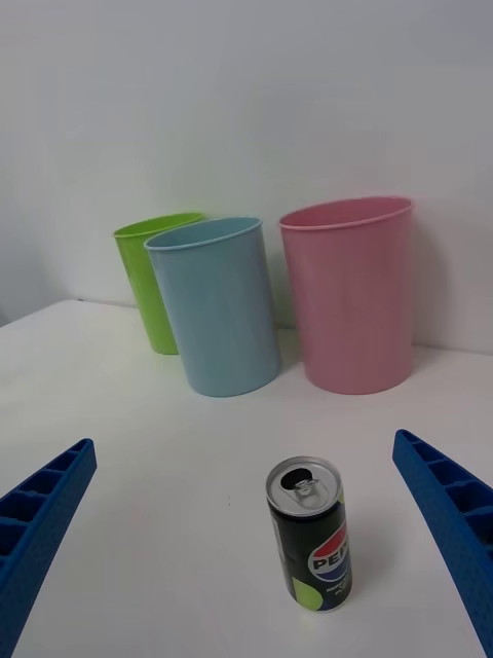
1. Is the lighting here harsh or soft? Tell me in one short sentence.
The lighting is soft, with only faint shadows.
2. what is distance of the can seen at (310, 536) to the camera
26.0 cm.
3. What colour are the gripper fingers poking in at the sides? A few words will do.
Dark blue
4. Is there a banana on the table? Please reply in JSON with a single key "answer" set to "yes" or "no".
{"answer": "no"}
